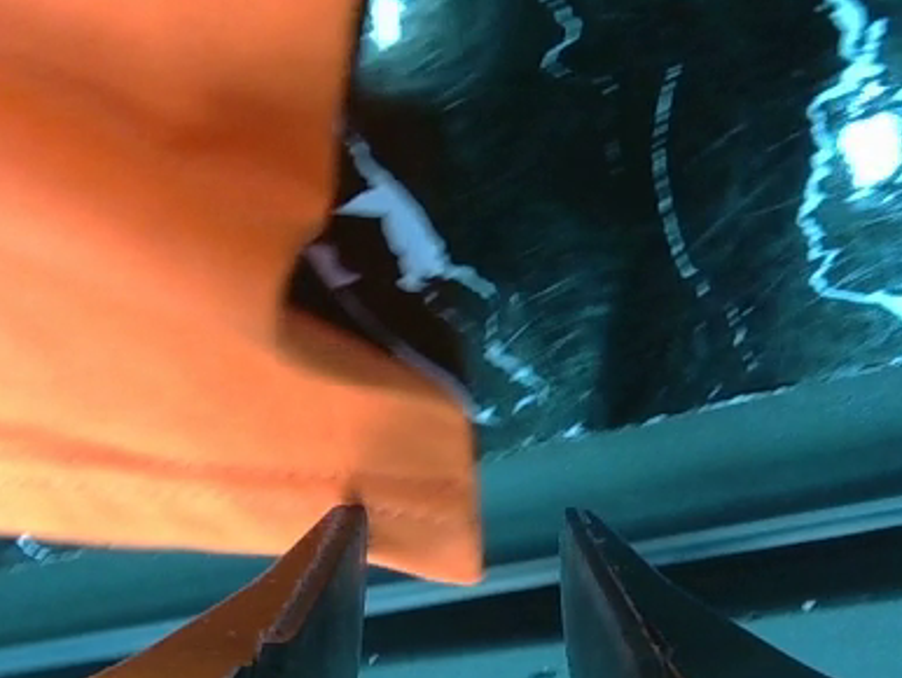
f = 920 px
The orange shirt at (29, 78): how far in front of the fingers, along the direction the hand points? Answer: 24 mm
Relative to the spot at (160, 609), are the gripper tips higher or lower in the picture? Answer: higher
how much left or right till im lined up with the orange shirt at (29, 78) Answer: 53 mm to the left
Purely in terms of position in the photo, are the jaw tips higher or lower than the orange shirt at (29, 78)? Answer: lower
